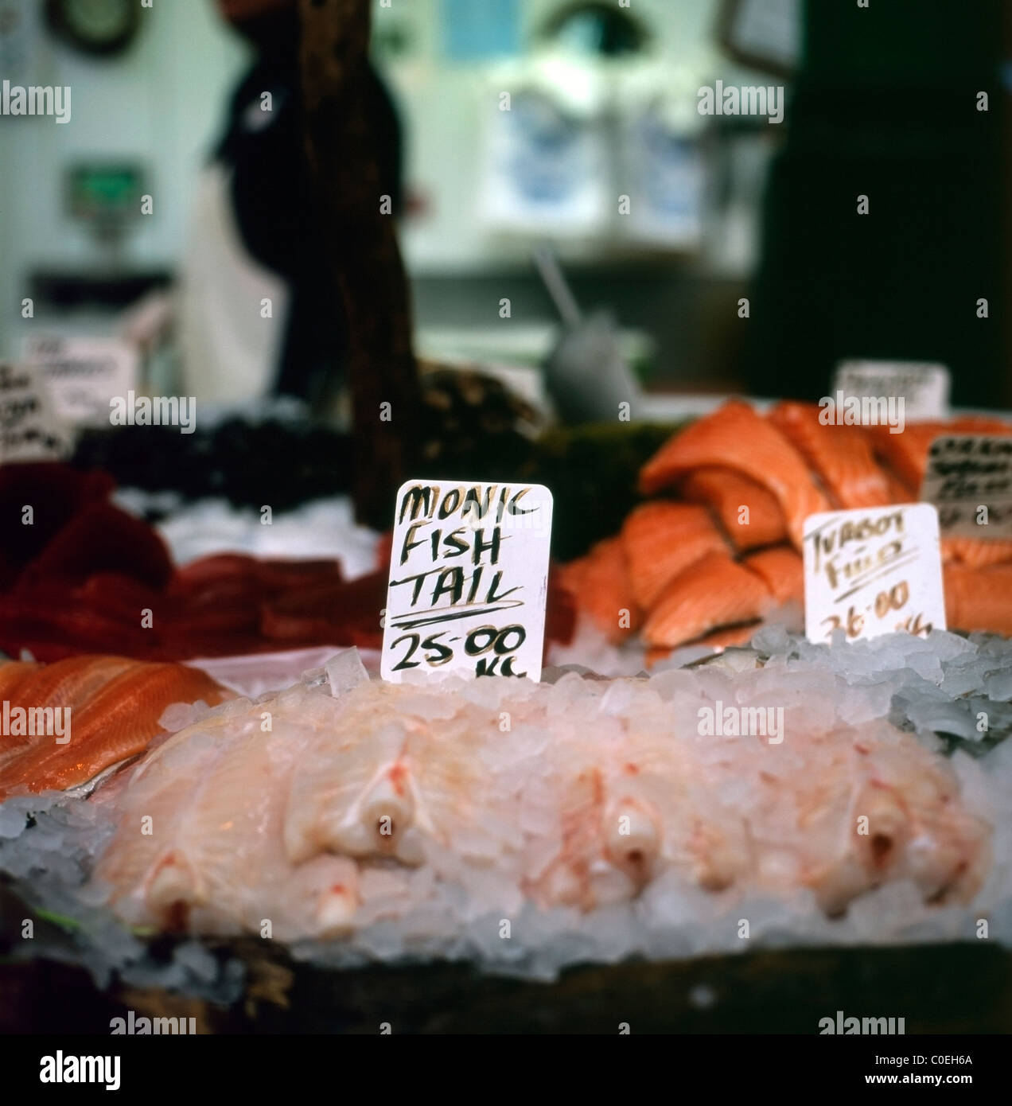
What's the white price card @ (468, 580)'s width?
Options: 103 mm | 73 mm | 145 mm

103 mm

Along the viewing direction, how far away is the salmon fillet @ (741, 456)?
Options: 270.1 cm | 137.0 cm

137.0 cm

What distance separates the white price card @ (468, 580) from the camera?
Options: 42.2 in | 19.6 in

42.2 in

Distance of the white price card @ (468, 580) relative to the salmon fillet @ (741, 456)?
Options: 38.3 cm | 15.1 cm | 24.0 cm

38.3 cm

